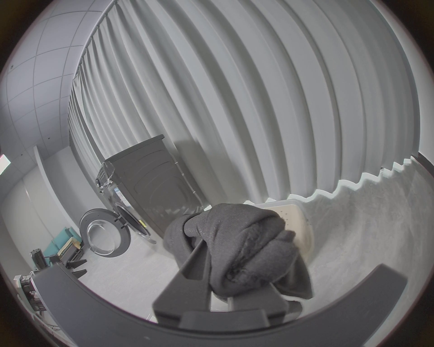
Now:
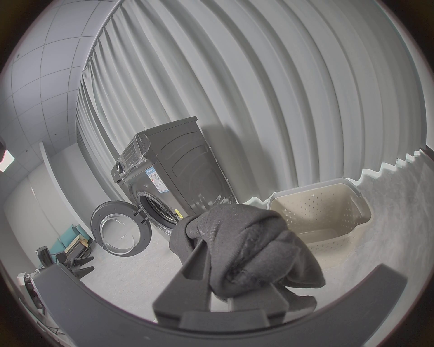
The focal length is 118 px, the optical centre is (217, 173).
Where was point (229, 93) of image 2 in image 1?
[195, 110]
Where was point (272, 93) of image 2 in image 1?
[235, 108]
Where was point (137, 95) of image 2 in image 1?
[120, 108]
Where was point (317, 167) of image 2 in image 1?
[286, 180]
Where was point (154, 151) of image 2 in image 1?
[118, 175]
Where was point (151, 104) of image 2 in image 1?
[130, 118]
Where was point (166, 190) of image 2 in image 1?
[129, 205]
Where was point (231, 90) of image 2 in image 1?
[197, 106]
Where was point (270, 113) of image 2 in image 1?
[232, 129]
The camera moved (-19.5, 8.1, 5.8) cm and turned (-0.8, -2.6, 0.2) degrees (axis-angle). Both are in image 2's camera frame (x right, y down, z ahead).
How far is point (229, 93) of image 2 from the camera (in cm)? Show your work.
In image 1: (195, 110)
Lens distortion: too large to triangulate
Estimated depth ≈ 67.1 cm
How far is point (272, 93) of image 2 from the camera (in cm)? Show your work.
In image 1: (235, 108)
Lens distortion: too large to triangulate
Estimated depth ≈ 59.3 cm
